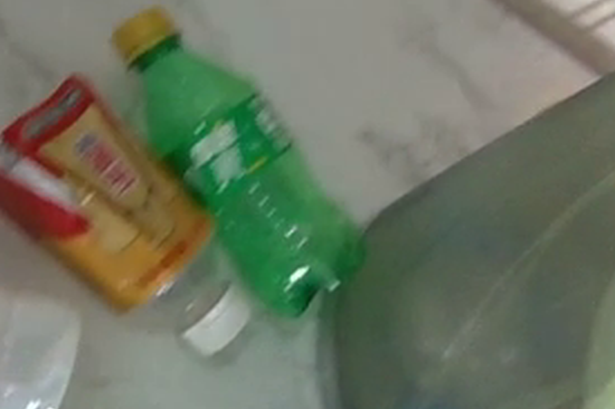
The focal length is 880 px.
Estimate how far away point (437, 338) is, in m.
0.394
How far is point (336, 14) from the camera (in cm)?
54.8
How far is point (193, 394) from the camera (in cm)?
40.6
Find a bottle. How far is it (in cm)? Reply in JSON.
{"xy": [289, 240], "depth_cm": 41.1}
